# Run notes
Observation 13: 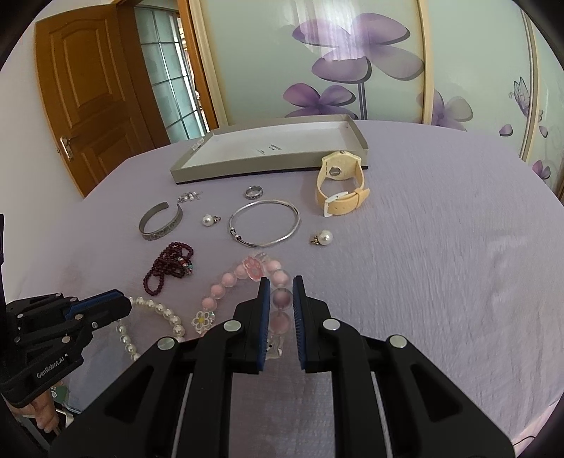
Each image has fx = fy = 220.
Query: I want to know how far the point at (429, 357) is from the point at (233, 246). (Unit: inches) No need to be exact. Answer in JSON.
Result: {"value_in": 7}
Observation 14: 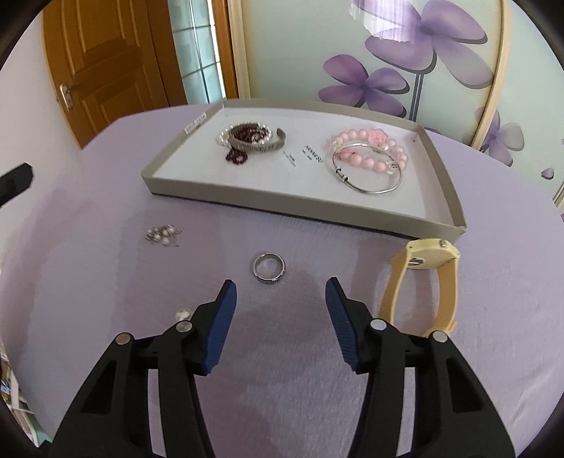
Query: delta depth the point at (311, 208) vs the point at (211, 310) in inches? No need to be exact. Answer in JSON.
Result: {"value_in": 3}
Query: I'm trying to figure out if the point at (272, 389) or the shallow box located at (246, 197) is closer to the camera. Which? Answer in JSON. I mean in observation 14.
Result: {"value": "point at (272, 389)"}
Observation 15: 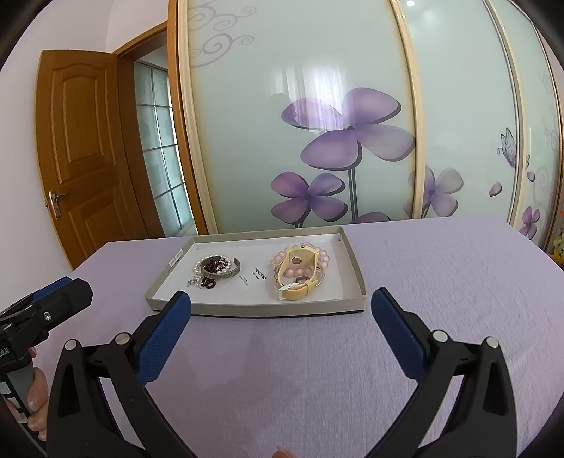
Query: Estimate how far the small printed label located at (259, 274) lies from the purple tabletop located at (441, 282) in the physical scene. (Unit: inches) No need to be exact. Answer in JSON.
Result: {"value_in": 11}
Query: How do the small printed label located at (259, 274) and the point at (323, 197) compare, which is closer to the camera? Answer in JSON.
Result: {"value": "small printed label located at (259, 274)"}
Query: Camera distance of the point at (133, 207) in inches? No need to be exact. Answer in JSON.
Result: {"value_in": 58}
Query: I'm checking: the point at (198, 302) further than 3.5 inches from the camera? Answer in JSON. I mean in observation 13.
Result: {"value": true}
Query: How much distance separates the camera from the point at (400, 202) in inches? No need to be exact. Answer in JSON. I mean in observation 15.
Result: {"value_in": 30}
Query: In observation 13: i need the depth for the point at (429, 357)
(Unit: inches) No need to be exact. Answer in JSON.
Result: {"value_in": 4}
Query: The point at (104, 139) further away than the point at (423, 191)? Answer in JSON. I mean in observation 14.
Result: {"value": true}
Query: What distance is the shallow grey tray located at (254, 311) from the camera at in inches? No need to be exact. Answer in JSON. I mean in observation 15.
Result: {"value_in": 9}
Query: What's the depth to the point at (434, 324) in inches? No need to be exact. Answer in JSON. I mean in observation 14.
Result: {"value_in": 4}
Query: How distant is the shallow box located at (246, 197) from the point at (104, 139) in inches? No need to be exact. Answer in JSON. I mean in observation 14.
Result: {"value_in": 18}
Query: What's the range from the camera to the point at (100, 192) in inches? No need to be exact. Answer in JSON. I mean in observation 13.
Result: {"value_in": 16}
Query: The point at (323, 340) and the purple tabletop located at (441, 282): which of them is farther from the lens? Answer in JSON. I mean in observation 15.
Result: {"value": "purple tabletop located at (441, 282)"}
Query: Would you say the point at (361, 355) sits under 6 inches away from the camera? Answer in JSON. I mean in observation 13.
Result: {"value": true}
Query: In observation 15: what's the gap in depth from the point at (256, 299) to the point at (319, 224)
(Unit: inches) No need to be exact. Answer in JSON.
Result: {"value_in": 21}
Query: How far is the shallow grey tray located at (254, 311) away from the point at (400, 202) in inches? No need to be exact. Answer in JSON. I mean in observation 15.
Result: {"value_in": 29}
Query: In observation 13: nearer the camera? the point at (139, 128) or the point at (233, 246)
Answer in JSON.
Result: {"value": "point at (233, 246)"}
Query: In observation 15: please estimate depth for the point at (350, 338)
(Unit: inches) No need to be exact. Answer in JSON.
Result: {"value_in": 8}
